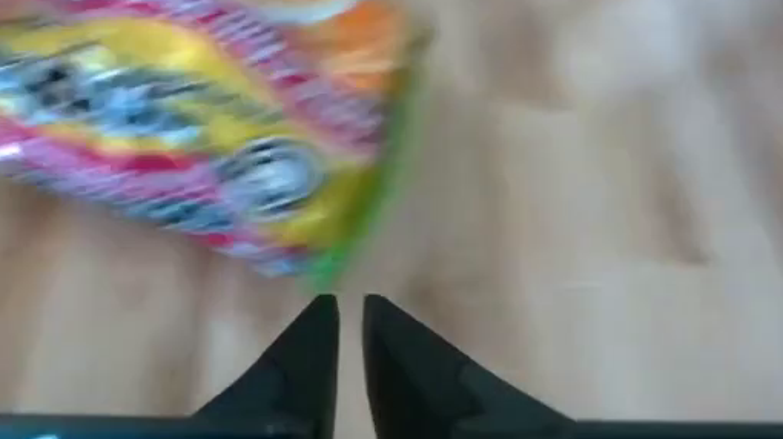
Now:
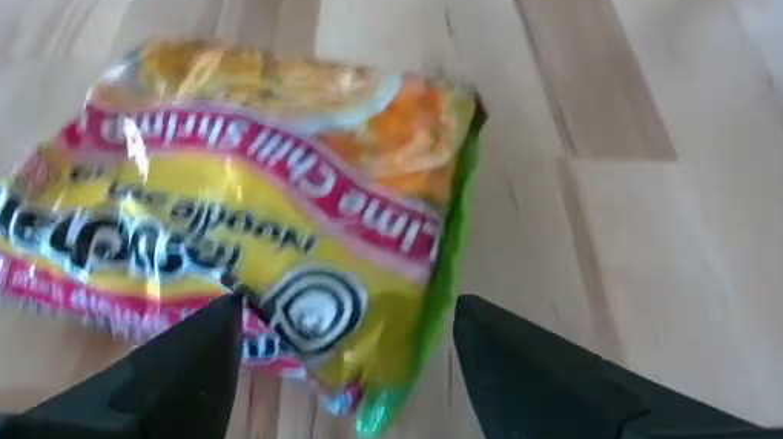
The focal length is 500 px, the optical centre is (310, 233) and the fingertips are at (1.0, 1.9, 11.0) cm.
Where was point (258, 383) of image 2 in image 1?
[193, 257]
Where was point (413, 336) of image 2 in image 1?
[356, 213]
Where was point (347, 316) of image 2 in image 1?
[302, 187]
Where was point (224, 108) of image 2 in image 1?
out of view
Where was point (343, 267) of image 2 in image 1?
[301, 144]
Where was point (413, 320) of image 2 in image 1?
[359, 199]
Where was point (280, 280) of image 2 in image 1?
[238, 149]
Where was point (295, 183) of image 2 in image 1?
[258, 63]
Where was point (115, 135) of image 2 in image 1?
out of view
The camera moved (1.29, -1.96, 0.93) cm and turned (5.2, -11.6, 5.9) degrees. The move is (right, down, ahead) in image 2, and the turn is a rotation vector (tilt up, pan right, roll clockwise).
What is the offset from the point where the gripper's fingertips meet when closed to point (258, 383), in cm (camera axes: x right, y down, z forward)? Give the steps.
Same point in image 1: (193, 257)
Lens distortion: small
Corrected for the turn = (193, 257) rotated by (-5.2, 11.6, -5.9) degrees = (301, 308)
Shift in y = 308 − 383 = -75 px
Pixels from centre = 308 − 233 = 75 px
Depth = (focal length × move down − pixels from centre × move ahead) ÷ shift = (500 × (-1.96) − 75 × 0.93) ÷ (-75) = (-980 − 69.75) ÷ (-75) = -1049.75 ÷ (-75) = 14.0 cm
Right of the camera = (x − centre x) × depth ÷ focal length = (258 − 310) × 14.0 ÷ 500 = -1.5 cm
Down from the camera = (y − centre y) × depth ÷ focal length = (383 − 233) × 14.0 ÷ 500 = 4.2 cm
Offset = (right, down, depth) − fingertips = (-1.5, 4.2, 14.0) − (1.0, 1.9, 11.0) = (-2.5, 2.3, 3.0) cm
If I closed now, would that point be between the fingertips? no
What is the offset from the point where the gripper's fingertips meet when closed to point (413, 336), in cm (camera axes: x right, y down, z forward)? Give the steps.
Same point in image 1: (356, 213)
Lens distortion: small
Corrected for the turn = (356, 213) rotated by (-5.2, 11.6, -5.9) degrees = (461, 248)
Shift in y = 248 − 336 = -88 px
Pixels from centre = 248 − 233 = 15 px
Depth = (focal length × move down − pixels from centre × move ahead) ÷ shift = (500 × (-1.96) − 15 × 0.93) ÷ (-88) = (-980 − 13.95) ÷ (-88) = -993.95 ÷ (-88) = 11.3 cm
Right of the camera = (x − centre x) × depth ÷ focal length = (413 − 310) × 11.3 ÷ 500 = 2.3 cm
Down from the camera = (y − centre y) × depth ÷ focal length = (336 − 233) × 11.3 ÷ 500 = 2.3 cm
Offset = (right, down, depth) − fingertips = (2.3, 2.3, 11.3) − (1.0, 1.9, 11.0) = (1.3, 0.4, 0.3) cm
If I closed now, would that point be between the fingertips? yes
